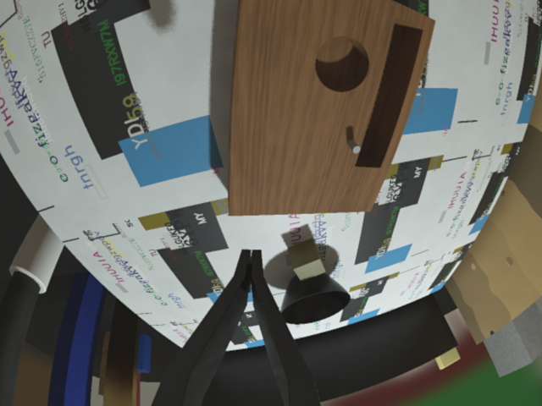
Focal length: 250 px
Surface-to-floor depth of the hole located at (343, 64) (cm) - 2.0 centimetres
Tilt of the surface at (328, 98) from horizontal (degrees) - 0 deg
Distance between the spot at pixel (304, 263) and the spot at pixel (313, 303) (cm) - 16.2 centimetres
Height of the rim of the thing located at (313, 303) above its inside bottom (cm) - 5.4 centimetres
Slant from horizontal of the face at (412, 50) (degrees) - 90 deg
